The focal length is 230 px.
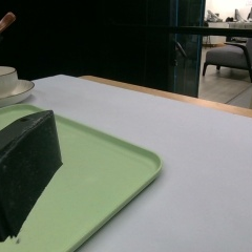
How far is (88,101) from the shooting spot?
564 millimetres

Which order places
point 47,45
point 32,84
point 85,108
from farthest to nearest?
point 47,45, point 32,84, point 85,108

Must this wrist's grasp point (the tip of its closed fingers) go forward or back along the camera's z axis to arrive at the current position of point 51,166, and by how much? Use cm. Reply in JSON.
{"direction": "back", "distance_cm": 1.8}

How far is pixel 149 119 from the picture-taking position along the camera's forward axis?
44.6 cm

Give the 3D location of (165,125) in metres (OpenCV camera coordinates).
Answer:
(0.073, -0.001, 0.415)

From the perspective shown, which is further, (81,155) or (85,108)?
(85,108)

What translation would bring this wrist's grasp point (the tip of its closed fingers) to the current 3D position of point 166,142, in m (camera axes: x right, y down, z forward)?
(0.040, 0.019, 0.249)

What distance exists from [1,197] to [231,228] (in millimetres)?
202

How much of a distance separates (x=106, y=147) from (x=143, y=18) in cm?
127.4

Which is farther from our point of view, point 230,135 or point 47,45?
point 47,45

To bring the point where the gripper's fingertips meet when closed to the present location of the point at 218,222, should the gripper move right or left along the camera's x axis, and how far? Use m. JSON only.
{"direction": "right", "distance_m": 0.063}

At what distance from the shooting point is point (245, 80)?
3.033 m

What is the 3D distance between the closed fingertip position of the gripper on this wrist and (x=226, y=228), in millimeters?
144

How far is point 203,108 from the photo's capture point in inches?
18.84

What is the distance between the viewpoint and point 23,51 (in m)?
1.074

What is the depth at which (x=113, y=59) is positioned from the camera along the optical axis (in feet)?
4.969

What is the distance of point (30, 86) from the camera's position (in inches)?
22.80

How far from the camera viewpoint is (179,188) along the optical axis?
0.259m

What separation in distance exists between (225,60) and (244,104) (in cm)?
98.7

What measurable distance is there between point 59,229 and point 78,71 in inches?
45.93

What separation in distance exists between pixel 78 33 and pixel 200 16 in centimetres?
94.7

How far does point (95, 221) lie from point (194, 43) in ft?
5.785

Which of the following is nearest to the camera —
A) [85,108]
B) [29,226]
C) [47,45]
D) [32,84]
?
[29,226]

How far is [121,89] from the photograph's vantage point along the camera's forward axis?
0.638m

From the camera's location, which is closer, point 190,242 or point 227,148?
point 190,242

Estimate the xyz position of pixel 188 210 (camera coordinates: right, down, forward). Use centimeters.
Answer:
(6.4, 8.7, 22.7)

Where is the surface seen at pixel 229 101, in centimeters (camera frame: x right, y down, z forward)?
(111.2, -26.7, 232.3)
